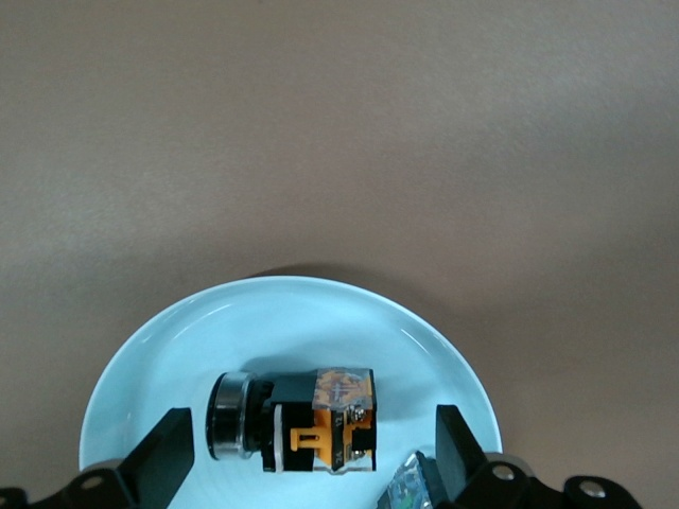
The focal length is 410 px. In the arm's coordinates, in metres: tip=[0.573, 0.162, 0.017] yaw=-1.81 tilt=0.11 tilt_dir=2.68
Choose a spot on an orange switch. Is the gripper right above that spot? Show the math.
Orange switch: at (302, 421)
Spot straight below the gripper: (317, 414)
Offset right in the picture: about -0.005 m
Offset up in the picture: about 0.000 m
Picture right, in the arm's axes = (cos(yaw), sin(yaw)) = (cos(-1.81), sin(-1.81)) = (-0.237, -0.972)
Picture up, in the arm's axes = (-sin(yaw), cos(yaw)) = (0.972, -0.237)
Move = offset right * picture right + offset up * picture up = -0.005 * (-0.237, -0.972) + 0.000 * (0.972, -0.237) = (0.001, 0.005) m
Goal = tip + move = (0.573, 0.162) + (0.001, 0.005) = (0.574, 0.167) m
Distance to move = sqrt(0.001^2 + 0.005^2) = 0.005 m
Lined up (within 0.02 m)? 0.005 < 0.02, so yes
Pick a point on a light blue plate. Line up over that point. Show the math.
Light blue plate: at (160, 351)
Spot straight below the gripper: (317, 414)
Offset right in the picture: about -0.074 m
Offset up in the picture: about 0.016 m
Picture right, in the arm's axes = (cos(yaw), sin(yaw)) = (cos(-1.81), sin(-1.81)) = (-0.237, -0.972)
Picture up, in the arm's axes = (-sin(yaw), cos(yaw)) = (0.972, -0.237)
Move = offset right * picture right + offset up * picture up = -0.074 * (-0.237, -0.972) + 0.016 * (0.972, -0.237) = (0.033, 0.068) m
Goal = tip + move = (0.573, 0.162) + (0.033, 0.068) = (0.606, 0.230) m
Distance to move = sqrt(0.033^2 + 0.068^2) = 0.076 m
Lined up already (within 0.02 m)? 0.076 >= 0.02, so no
